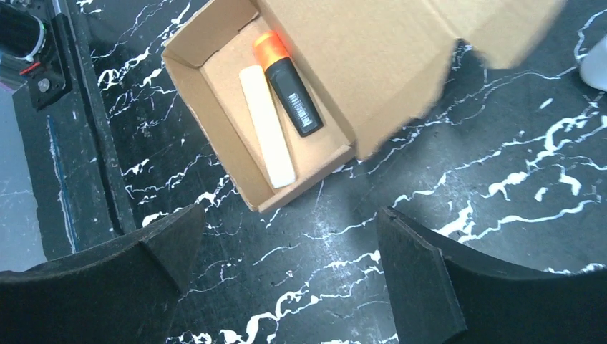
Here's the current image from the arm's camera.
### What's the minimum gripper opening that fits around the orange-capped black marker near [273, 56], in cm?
2.7 cm

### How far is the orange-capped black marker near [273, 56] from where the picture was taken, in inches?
11.5 in

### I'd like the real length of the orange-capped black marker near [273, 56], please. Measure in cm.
10.7 cm

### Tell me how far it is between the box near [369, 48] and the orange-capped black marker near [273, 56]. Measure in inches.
4.6 in

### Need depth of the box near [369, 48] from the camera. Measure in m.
0.203 m

